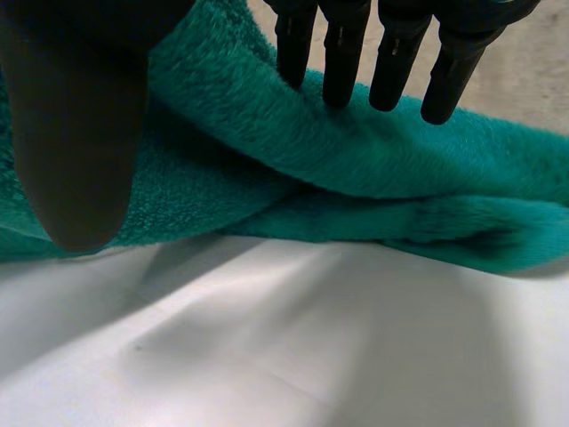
Q: For this image, determine the depth of the point at x=535, y=53.
1) 0.469 m
2) 0.248 m
A: 1
Q: Tell me how far into the scene the point at x=547, y=28 sits, measured from the camera.
1) 0.805 m
2) 0.454 m
A: 2
Q: Estimate depth: the point at x=422, y=76.
1) 0.557 m
2) 0.320 m
3) 0.183 m
4) 0.105 m
A: 1
Q: How far is the point at x=534, y=20 from me, looking through this camera?
1) 0.458 m
2) 0.217 m
3) 0.049 m
4) 0.103 m
A: 1
Q: Calculate the distance from the point at x=509, y=64 to the point at x=535, y=53.
1) 0.057 m
2) 0.030 m
A: 2
